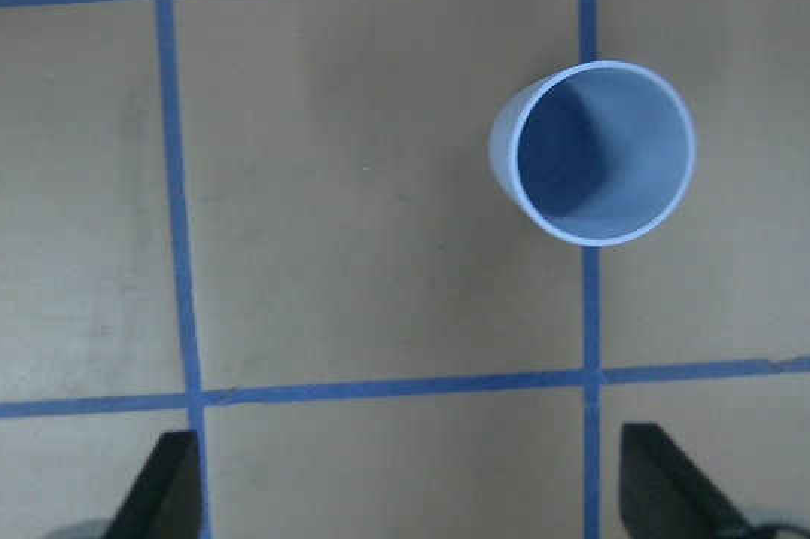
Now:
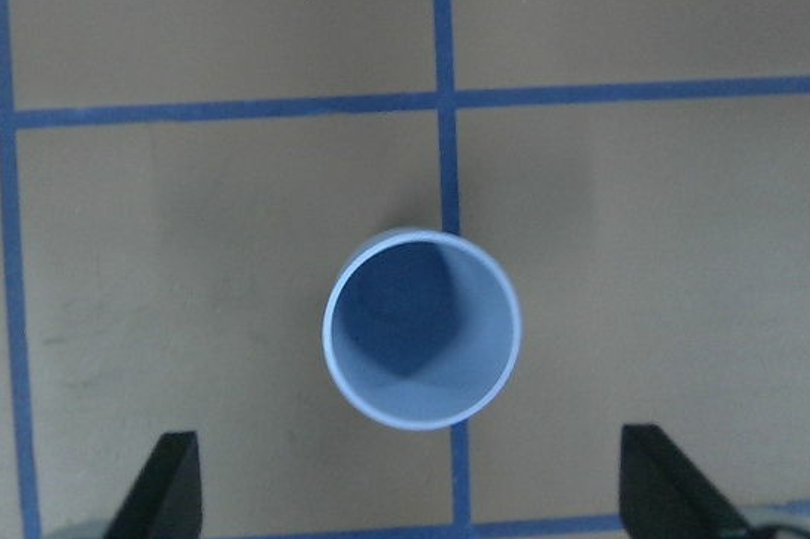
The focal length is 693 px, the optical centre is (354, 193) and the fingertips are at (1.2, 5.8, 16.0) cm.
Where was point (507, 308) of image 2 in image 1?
[681, 133]
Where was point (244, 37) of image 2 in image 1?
out of view
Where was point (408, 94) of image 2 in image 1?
out of view
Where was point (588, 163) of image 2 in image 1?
[726, 24]
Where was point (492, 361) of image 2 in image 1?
[658, 187]
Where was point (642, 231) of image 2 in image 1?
[777, 90]
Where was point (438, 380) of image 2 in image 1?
[597, 214]
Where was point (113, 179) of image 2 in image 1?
[266, 44]
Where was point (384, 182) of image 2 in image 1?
[525, 44]
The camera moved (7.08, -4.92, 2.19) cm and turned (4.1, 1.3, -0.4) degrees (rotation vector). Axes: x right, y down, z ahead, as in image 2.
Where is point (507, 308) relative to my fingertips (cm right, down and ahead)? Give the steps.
Same point in image 1: (681, 133)
Lens distortion: small
Without the rotation = (681, 133) rotated by (-4.1, -1.3, 0.4) degrees = (661, 185)
Disparity in x = 661 - 507 = 154 px
Pixels from centre = 661 - 354 = 307 px
Depth = (focal length * move right - pixels from centre * move ahead) / disparity = (693 * 7.08 - 307 * 2.19) / 154 = (4906.44 - 672.33) / 154 = 4234.11 / 154 = 27.5 cm
Right of the camera = (x - centre x) * depth / focal length = (507 - 354) * 27.5 / 693 = 6.1 cm
Down from the camera = (y - centre y) * depth / focal length = (308 - 193) * 27.5 / 693 = 4.6 cm
Offset = (right, down, depth) - fingertips = (6.1, 4.6, 27.5) - (1.2, 5.8, 16.0) = (4.9, -1.2, 11.5) cm
Would closing now pinch that exact spot? no
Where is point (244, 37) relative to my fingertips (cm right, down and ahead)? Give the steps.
Same point in image 1: out of view, so can't triangulate
Depth ~ 36.8 cm
Right of the camera = (x - centre x) * depth / focal length = (244 - 354) * 36.8 / 693 = -5.8 cm
Down from the camera = (y - centre y) * depth / focal length = (37 - 193) * 36.8 / 693 = -8.3 cm
Offset = (right, down, depth) - fingertips = (-5.8, -8.3, 36.8) - (1.2, 5.8, 16.0) = (-7.0, -14.1, 20.8) cm
Would closing now pinch that exact spot? no
